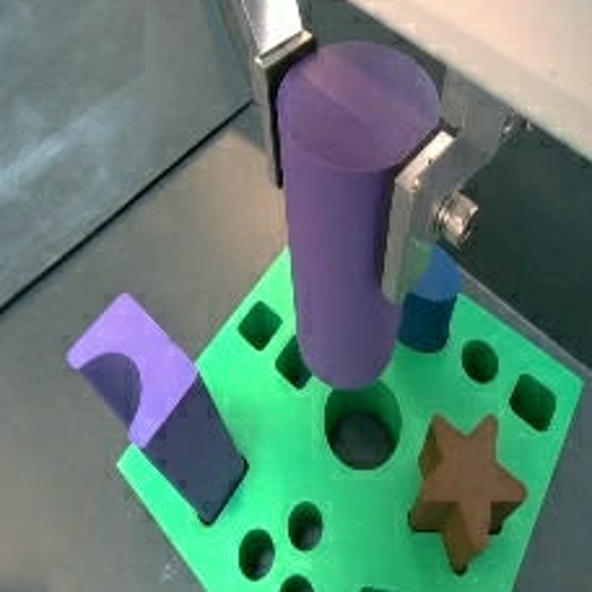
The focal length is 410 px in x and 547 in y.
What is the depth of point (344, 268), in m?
0.140
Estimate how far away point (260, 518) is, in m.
0.251
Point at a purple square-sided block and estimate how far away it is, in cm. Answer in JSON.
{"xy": [151, 385], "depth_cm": 18.3}
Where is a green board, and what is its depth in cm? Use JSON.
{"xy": [281, 419], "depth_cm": 27.9}
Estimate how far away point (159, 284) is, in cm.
39.9
